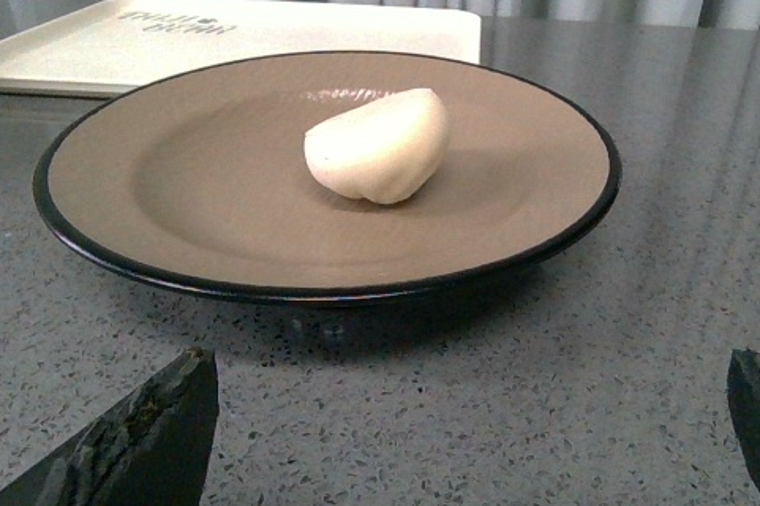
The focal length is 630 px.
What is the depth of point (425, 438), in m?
0.18
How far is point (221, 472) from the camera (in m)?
0.17
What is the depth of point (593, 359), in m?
0.21
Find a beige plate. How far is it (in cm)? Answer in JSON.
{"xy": [180, 185], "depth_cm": 26.4}
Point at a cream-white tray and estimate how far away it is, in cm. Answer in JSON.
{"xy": [117, 45], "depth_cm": 55.0}
